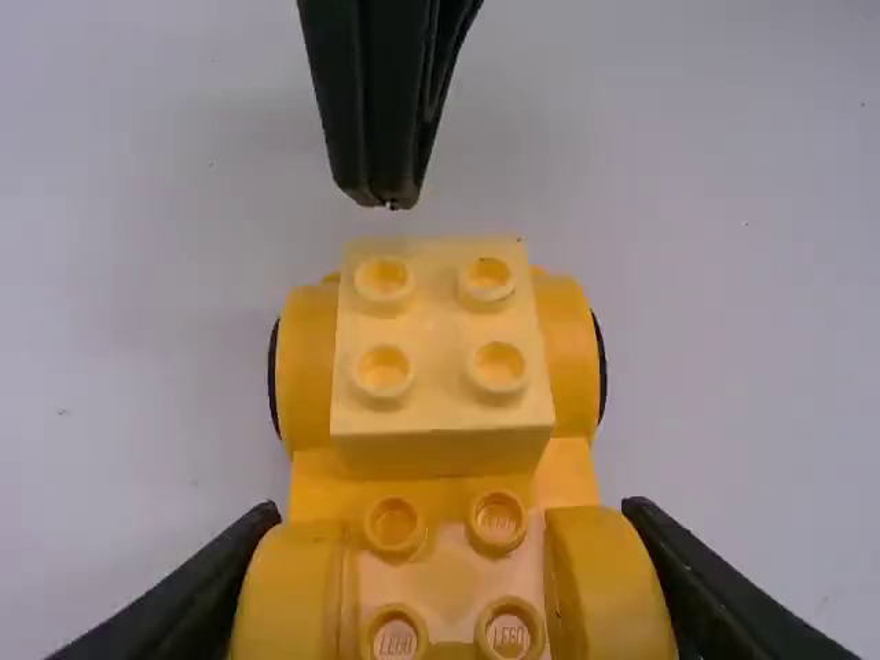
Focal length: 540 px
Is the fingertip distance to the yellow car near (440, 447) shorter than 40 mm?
Yes
